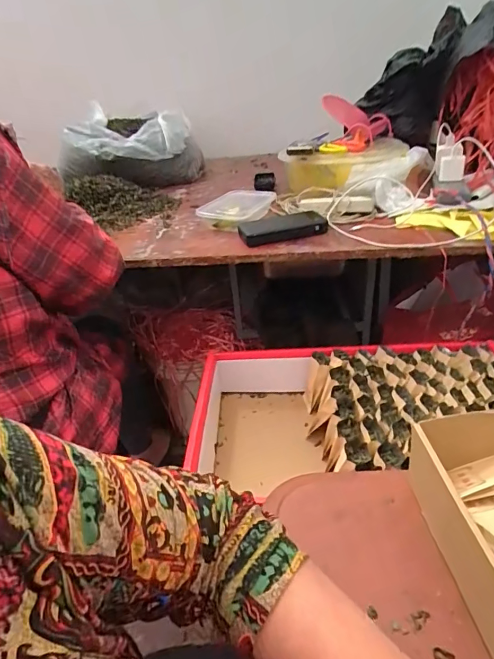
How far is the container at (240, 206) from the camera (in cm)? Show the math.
Opposite edges: (196, 209), (269, 209)
Real size ≈ 14.8 cm
Apparent size = 269 - 196 = 73 px
Focal length ≈ 420 px
Distance = focal length · real size / apparent size = 420 · 14.8 / 73 = 85.2 cm
